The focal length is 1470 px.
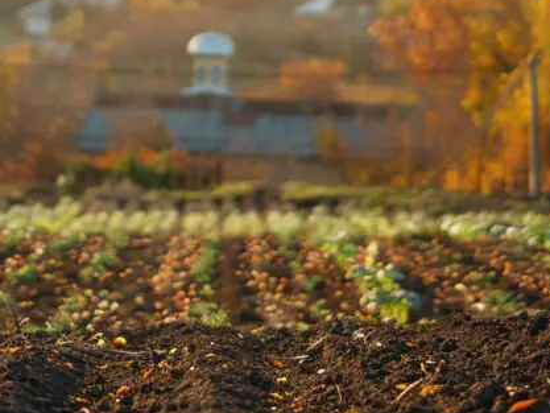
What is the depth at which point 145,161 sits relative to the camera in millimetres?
38813

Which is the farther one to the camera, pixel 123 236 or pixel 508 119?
pixel 508 119

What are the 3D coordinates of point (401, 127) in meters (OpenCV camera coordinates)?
(4.53, -2.85, 53.05)

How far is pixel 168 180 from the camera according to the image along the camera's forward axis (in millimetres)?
36928

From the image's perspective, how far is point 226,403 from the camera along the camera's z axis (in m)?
6.45

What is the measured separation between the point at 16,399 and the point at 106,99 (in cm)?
5226

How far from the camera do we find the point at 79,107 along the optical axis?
5778cm

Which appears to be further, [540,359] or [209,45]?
[209,45]

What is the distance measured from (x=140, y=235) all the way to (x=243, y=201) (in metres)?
10.4

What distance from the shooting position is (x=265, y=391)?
294 inches

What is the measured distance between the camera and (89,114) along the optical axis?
185 ft

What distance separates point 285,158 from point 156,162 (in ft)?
52.2

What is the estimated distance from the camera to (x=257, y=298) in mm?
13713

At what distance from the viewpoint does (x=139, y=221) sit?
22587 mm

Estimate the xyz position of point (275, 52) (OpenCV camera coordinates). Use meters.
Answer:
(-0.01, -8.22, 78.13)

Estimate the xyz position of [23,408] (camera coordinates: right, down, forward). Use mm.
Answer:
(-1094, 877, 6320)

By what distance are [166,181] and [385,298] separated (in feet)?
84.1

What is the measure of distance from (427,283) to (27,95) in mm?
46532

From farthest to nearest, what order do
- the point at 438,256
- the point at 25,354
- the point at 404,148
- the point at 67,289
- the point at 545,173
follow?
the point at 404,148
the point at 545,173
the point at 438,256
the point at 67,289
the point at 25,354

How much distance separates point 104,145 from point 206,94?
5854 millimetres

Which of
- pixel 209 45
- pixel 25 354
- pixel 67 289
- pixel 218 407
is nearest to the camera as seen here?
pixel 218 407

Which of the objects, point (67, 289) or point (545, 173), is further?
point (545, 173)

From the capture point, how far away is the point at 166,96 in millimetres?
58631
